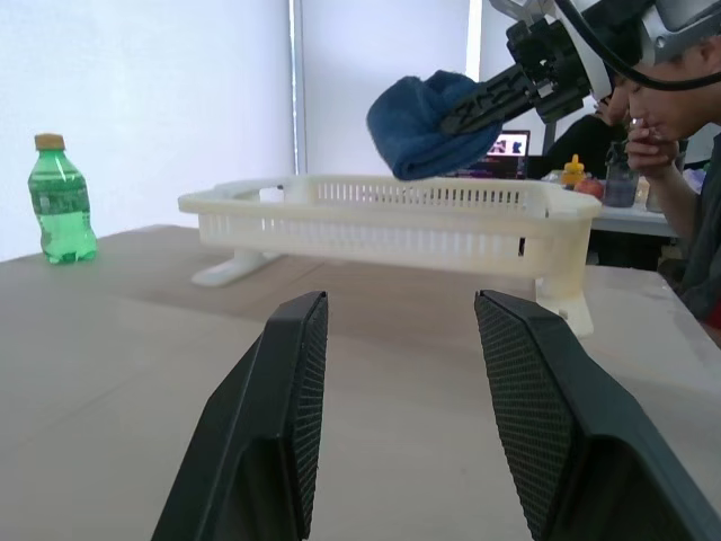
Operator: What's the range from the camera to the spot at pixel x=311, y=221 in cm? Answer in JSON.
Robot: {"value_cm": 37}
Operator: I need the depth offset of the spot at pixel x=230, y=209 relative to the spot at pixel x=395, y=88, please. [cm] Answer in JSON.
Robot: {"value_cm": 9}
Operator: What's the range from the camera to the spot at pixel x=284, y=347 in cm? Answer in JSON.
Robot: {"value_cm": 7}
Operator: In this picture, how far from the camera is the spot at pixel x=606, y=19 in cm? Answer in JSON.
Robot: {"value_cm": 25}
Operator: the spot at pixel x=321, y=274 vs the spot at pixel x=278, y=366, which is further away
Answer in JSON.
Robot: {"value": "spot at pixel x=321, y=274"}
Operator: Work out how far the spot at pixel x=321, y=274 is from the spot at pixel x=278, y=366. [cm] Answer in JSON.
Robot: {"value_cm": 44}
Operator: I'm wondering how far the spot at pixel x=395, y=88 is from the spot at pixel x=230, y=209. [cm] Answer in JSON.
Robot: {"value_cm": 18}
